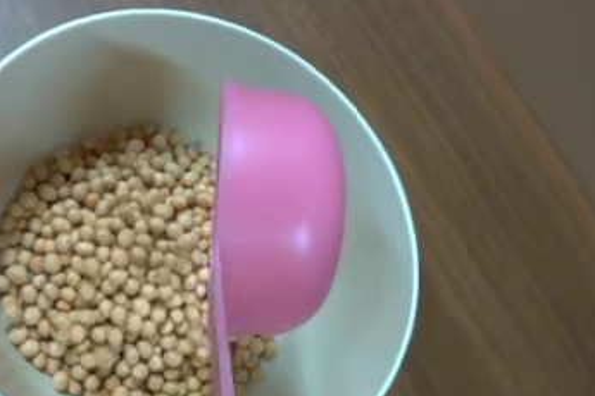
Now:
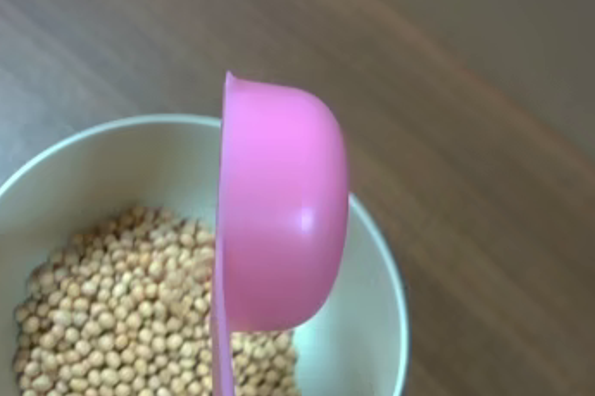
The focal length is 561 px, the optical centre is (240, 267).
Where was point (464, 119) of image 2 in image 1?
[485, 117]
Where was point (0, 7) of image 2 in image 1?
out of view
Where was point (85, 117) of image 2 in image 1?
[107, 2]
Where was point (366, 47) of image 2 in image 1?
[409, 15]
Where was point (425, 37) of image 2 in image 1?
[467, 23]
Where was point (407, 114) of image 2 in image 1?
[433, 96]
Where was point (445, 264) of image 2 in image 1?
[435, 255]
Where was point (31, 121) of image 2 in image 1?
out of view
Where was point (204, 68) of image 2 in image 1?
out of view
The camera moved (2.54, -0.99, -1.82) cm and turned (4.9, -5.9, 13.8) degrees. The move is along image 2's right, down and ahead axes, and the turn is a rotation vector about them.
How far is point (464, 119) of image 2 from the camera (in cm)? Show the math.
In image 1: (485, 117)
Lens distortion: small
With the camera's turn undone = (485, 117) rotated by (-4.9, 5.9, -13.8) degrees = (511, 99)
Shift in x = 511 - 464 = 47 px
Pixels from centre = 511 - 240 = 271 px
Depth = (focal length · move right - pixels from centre · move ahead) / shift = (561 · 2.54 - 271 · (-1.82)) / 47 = (1424.94 - (-493.22)) / 47 = 1918.16 / 47 = 40.8 cm
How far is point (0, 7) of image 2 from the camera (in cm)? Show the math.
In image 1: out of view, so can't triangulate
Estimated depth ≈ 38.0 cm
